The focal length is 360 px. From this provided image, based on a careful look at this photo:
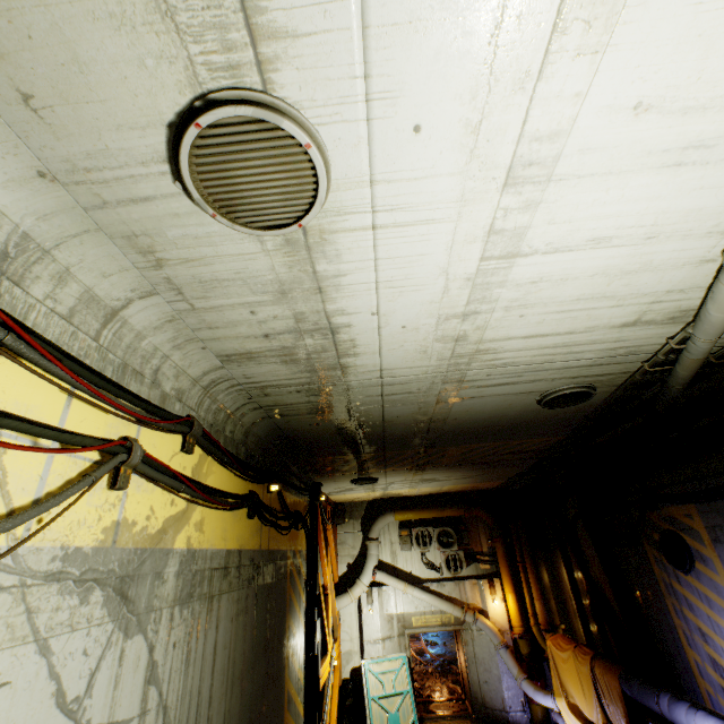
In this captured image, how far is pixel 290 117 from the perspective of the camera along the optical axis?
177cm

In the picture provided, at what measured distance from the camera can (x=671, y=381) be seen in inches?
192

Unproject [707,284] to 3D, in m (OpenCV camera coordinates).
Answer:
(3.18, -0.71, 3.33)

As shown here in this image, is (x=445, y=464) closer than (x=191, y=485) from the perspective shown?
No

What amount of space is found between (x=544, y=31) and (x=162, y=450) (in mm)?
3977

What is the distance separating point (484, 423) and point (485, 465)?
14.0 ft

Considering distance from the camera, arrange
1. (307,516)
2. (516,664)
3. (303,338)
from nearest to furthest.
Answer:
(303,338), (307,516), (516,664)

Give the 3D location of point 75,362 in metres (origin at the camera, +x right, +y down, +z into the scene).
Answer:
(-1.92, 0.00, 2.42)

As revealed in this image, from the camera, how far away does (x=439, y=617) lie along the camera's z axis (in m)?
13.2

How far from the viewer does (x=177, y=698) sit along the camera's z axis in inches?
129

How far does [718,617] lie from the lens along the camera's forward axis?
6879 millimetres

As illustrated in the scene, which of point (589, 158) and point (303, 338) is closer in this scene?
point (589, 158)

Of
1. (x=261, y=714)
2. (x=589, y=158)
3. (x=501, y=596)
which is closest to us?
(x=589, y=158)

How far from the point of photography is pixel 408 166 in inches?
82.4

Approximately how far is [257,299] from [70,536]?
2068mm

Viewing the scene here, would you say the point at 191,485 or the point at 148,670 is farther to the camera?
the point at 191,485

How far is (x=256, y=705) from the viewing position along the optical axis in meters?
5.03

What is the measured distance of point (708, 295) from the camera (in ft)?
10.8

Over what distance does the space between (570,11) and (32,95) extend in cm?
240

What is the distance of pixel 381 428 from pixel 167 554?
3.85 m

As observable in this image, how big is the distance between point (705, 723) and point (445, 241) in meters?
9.15

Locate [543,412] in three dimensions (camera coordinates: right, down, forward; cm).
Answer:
(319, 88, 636)

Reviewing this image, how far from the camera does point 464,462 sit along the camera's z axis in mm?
9688
